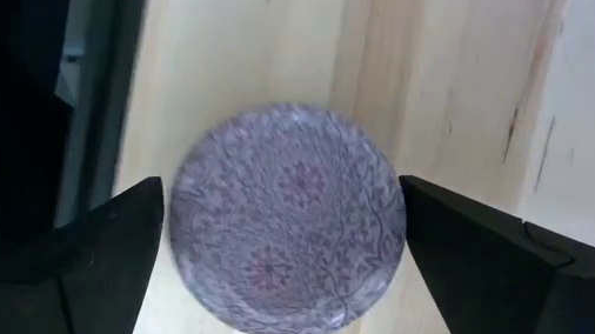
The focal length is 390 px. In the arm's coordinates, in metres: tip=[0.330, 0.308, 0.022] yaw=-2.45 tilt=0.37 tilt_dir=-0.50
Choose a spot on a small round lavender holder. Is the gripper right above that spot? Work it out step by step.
Small round lavender holder: at (283, 220)
Going straight down, the gripper lands at: (290, 198)
Gap right in the image ≈ -0.001 m
Gap up in the image ≈ -0.002 m
Image right, in the arm's axes = (cos(yaw), sin(yaw)) = (cos(-2.45), sin(-2.45)) = (-0.770, -0.638)
Image up, in the arm's axes = (-sin(yaw), cos(yaw)) = (0.638, -0.770)
Move = gap right * image right + gap up * image up = -0.001 * (-0.770, -0.638) + (-0.002) * (0.638, -0.770) = (-0.001, 0.002) m
Goal = tip + move = (0.330, 0.308) + (-0.001, 0.002) = (0.329, 0.310) m
Length of the move = sqrt((-0.001)^2 + 0.002^2) = 0.002 m
Lined up (within 0.02 m)? 0.002 < 0.02, so yes
